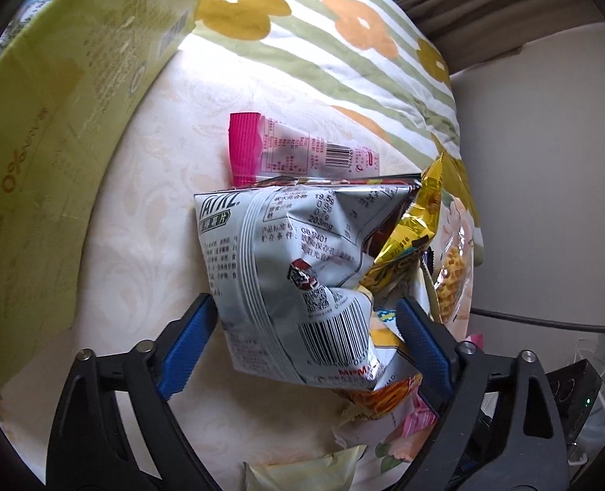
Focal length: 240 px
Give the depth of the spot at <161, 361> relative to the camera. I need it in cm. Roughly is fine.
Maybe 6 cm.
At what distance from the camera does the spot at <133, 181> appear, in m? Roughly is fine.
I'd say 0.12 m.
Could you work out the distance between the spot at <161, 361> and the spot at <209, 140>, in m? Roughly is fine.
They're about 0.13 m apart.
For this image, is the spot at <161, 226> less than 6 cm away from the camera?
no
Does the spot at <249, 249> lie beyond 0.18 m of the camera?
no
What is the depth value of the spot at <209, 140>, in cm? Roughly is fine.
14 cm, roughly.
